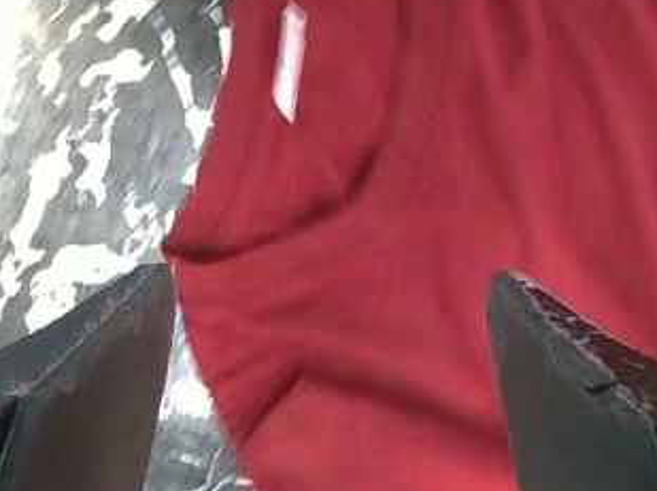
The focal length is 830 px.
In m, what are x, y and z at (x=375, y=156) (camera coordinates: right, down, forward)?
(0.017, -0.034, 0.308)

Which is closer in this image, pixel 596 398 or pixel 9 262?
pixel 596 398

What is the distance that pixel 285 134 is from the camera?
1.012 feet

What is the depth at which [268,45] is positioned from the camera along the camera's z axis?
0.297 meters

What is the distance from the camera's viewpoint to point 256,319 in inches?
13.26

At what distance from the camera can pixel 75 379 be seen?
99 mm

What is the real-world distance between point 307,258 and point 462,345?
7.5 cm

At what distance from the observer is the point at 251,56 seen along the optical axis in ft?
0.985

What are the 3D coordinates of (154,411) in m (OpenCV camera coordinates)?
(-0.029, 0.027, 0.141)

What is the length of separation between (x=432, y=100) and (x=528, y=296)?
0.586 ft

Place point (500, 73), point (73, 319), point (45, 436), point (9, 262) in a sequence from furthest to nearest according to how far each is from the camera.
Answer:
1. point (9, 262)
2. point (500, 73)
3. point (73, 319)
4. point (45, 436)

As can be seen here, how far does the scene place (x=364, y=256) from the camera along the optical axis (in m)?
0.323

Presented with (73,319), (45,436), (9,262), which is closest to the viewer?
(45,436)

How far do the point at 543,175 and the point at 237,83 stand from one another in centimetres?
11.9

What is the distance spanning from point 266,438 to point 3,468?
0.933 ft

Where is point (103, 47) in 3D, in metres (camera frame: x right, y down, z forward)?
(-0.081, -0.071, 0.295)

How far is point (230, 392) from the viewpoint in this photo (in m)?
0.349

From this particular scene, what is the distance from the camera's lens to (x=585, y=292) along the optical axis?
12.88 inches

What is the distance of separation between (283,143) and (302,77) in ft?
0.086

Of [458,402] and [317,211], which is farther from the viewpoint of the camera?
[458,402]

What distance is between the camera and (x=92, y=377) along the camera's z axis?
0.345 ft

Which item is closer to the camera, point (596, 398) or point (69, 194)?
point (596, 398)

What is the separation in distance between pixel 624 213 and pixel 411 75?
0.328 feet
